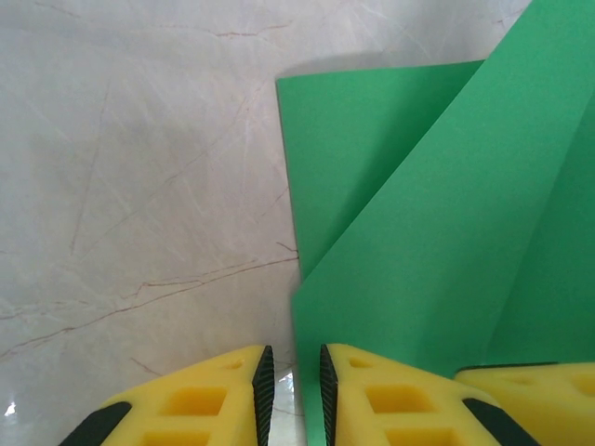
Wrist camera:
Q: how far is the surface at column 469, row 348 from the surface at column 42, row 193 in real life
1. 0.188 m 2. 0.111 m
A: 2.
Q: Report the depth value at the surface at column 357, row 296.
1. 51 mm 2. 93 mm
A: 2.
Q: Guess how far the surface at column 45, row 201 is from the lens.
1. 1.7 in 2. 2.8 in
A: 2.
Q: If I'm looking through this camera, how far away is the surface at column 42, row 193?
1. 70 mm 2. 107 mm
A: 1.
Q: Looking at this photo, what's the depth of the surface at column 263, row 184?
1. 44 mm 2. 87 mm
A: 2.
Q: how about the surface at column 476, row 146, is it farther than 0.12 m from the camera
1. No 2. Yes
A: 1.
